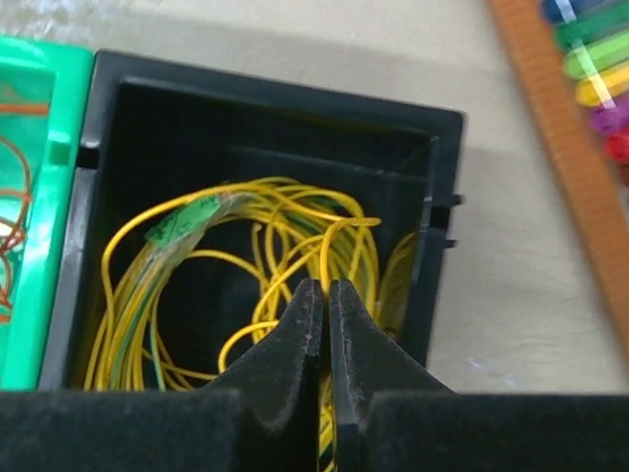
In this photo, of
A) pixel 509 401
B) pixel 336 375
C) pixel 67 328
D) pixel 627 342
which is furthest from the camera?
pixel 627 342

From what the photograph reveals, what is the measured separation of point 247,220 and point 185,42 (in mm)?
87

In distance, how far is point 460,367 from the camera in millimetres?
258

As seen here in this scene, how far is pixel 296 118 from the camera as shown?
0.19 m

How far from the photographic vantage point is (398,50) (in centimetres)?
26.2

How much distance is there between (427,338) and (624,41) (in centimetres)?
15.2

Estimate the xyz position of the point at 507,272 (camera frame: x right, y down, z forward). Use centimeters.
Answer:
(8.8, 1.7, 25.9)

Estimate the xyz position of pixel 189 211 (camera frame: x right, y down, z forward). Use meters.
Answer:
(-0.046, -0.009, 0.214)

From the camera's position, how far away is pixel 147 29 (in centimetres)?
26.2

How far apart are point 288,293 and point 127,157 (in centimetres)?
8.7

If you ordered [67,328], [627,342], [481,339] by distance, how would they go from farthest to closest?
[481,339] → [627,342] → [67,328]

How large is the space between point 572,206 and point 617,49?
0.217 feet

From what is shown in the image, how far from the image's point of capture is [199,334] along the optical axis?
9.94 inches

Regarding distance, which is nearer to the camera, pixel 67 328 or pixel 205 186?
pixel 67 328

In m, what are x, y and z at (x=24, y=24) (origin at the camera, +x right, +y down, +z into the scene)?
(-0.132, -0.096, 0.262)

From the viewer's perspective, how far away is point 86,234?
7.05 inches

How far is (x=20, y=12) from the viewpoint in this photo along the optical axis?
26.2 centimetres

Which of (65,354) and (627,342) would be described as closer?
(65,354)

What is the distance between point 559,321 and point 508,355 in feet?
0.09

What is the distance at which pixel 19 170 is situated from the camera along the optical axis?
253 millimetres

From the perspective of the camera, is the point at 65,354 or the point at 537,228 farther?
the point at 537,228

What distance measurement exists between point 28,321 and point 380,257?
0.451 ft

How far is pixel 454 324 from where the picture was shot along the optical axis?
259 millimetres
